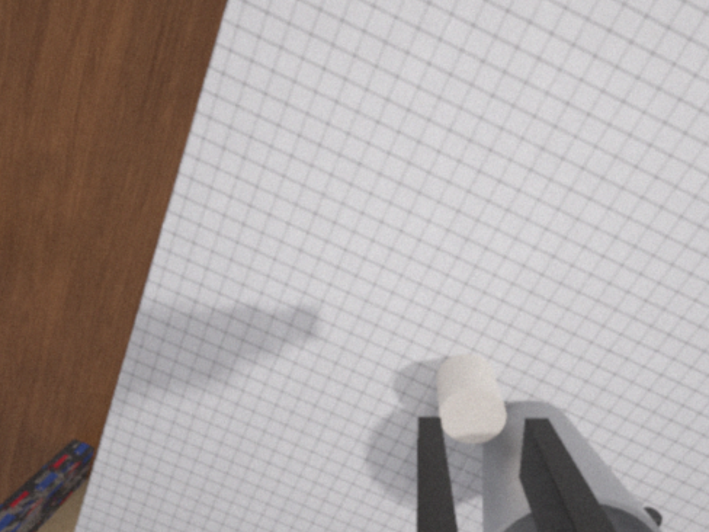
Prompt: The cylinder at (470, 399) is how far from the camera?
A: 23 cm
B: 142 cm
C: 77 cm
D: 42 cm
Response: A

Prompt: Pixel (18, 119) is how far from the camera?
A: 122 cm
B: 61 cm
C: 245 cm
D: 490 cm
Response: A

Prompt: Pixel (186, 298) is how far from the camera?
A: 57 cm
B: 27 cm
Response: B

Prompt: Pixel (430, 176) is how far from the camera?
A: 13 cm
B: 23 cm
Response: B

